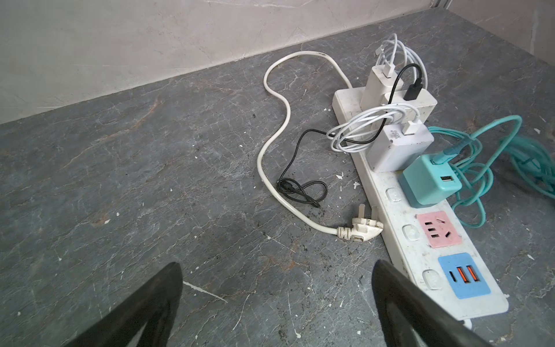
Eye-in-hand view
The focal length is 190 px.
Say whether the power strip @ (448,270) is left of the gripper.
no
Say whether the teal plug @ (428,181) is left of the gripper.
no
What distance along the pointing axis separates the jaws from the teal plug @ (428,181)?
10.8 cm
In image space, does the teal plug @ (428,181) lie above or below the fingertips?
above
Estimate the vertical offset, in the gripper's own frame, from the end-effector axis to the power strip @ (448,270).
8.7 cm down
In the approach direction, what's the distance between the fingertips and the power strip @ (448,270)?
6.6 cm
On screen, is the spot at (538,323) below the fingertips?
yes
